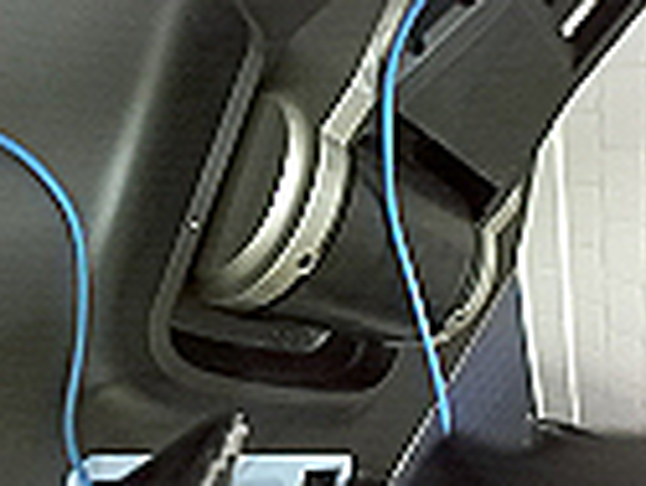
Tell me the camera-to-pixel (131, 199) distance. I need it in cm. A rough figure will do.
23 cm
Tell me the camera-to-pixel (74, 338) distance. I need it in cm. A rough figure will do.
22 cm
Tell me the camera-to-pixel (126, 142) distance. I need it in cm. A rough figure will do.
23 cm
